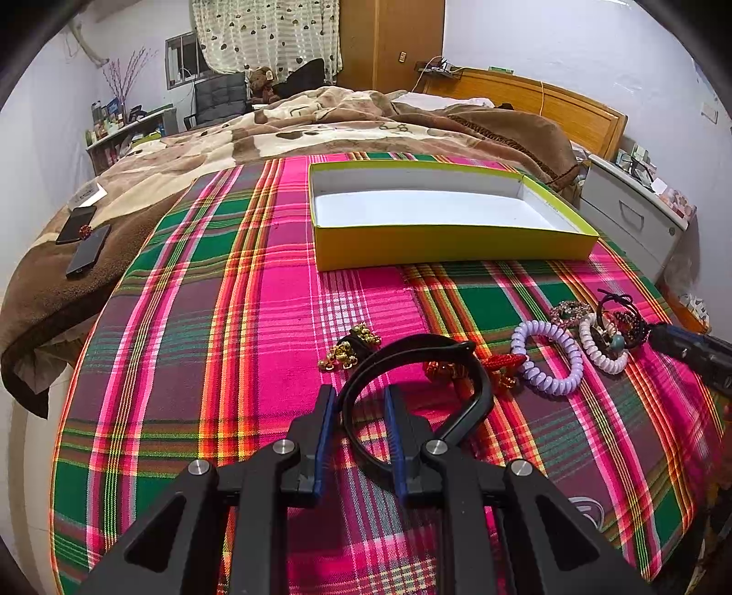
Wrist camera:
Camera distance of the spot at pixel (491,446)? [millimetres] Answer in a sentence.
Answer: The distance from the camera to the spot at pixel (491,446) is 113mm.
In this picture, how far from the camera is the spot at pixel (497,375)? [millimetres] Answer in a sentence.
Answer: Judging by eye, the spot at pixel (497,375) is 128mm from the camera.
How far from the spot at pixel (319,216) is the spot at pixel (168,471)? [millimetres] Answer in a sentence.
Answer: Taking depth into account, the spot at pixel (168,471) and the spot at pixel (319,216) are 230mm apart.
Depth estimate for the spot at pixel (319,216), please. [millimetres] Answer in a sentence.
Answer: The depth of the spot at pixel (319,216) is 245mm.
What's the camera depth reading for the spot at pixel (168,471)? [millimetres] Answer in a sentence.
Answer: The spot at pixel (168,471) has a depth from the camera of 94mm.
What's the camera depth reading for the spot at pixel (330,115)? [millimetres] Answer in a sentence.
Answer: Judging by eye, the spot at pixel (330,115) is 883mm from the camera.
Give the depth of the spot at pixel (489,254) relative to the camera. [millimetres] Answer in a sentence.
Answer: The spot at pixel (489,254) lies at roughly 203mm from the camera.
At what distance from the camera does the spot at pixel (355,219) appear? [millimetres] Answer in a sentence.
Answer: Measured from the camera, the spot at pixel (355,219) is 240mm away.
